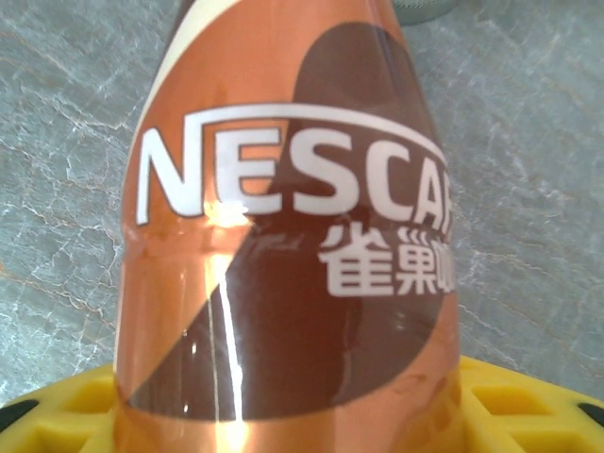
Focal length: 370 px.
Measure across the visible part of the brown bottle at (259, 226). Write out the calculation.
Actual size ≈ 6.1 cm
Edge pixels: (123, 226), (450, 226)
Size in pixels = 450 - 123 = 327 px
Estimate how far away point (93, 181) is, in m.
0.201
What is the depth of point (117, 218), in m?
0.200
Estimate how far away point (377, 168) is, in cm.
6.1
